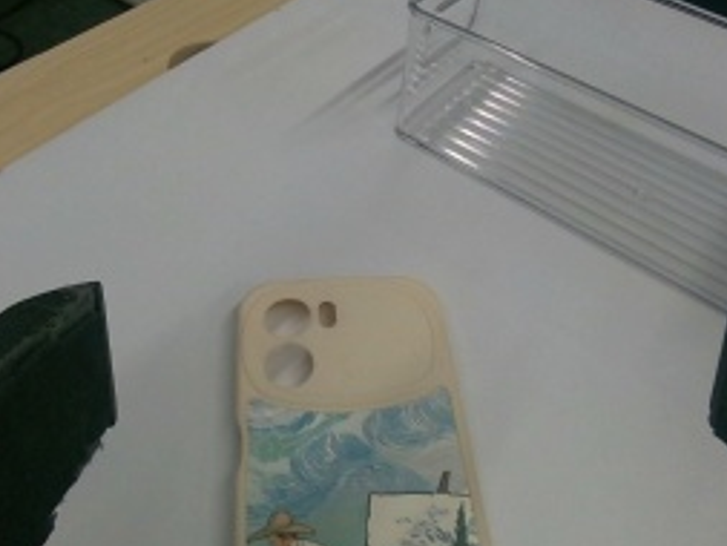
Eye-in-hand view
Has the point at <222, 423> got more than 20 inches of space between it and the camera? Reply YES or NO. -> NO.
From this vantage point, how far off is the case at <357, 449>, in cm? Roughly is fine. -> 22
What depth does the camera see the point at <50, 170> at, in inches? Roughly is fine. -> 12
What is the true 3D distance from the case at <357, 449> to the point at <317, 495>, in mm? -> 22
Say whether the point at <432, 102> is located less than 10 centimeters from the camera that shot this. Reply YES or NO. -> NO.
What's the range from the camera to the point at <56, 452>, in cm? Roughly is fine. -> 7
